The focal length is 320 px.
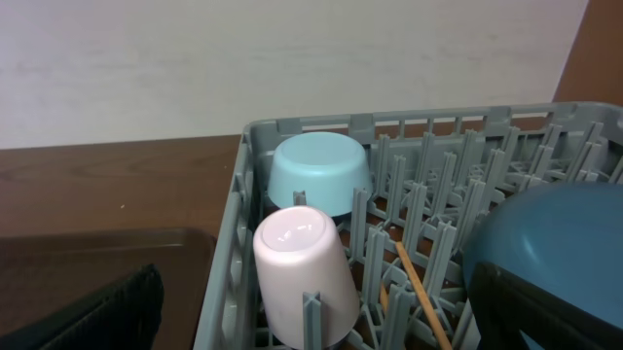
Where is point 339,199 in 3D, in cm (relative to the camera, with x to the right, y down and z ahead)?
(2.9, 2.5, 30.5)

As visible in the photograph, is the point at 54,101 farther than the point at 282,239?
Yes

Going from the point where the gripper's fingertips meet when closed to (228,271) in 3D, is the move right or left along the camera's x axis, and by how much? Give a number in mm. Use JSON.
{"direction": "left", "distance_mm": 50}

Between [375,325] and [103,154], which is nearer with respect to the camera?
[375,325]

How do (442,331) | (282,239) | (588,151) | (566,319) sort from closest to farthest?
(566,319) → (282,239) → (442,331) → (588,151)

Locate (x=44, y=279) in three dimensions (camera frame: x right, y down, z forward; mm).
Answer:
(-265, 106, 313)

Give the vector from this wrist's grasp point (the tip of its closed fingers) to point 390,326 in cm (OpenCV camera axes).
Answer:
(5.2, 6.2, 10.5)

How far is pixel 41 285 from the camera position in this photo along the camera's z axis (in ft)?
1.004

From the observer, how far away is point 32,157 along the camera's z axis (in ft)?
1.817

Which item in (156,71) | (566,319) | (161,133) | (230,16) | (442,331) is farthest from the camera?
(161,133)

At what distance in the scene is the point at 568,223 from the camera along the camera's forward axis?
21.4 cm

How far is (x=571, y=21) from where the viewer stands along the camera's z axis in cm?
56.4

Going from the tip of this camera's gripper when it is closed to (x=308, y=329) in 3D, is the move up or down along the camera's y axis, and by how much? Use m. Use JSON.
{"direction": "down", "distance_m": 0.059}

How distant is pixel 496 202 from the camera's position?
37.0cm

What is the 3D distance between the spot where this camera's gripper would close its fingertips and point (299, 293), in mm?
109

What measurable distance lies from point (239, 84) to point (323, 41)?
166 mm

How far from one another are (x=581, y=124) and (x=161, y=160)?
0.639 meters

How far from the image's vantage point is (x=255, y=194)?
36.0 cm

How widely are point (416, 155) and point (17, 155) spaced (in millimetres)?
690

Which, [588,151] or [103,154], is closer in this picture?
[588,151]

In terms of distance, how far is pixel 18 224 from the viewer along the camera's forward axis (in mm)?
393

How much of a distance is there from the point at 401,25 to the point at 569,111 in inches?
11.22

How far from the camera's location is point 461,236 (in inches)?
12.29

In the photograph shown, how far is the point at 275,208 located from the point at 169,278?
0.139m

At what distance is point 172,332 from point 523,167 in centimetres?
47.4

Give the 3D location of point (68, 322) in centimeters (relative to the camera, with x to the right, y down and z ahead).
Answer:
(-4.7, 2.9, 6.1)

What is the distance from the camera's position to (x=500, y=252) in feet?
0.723
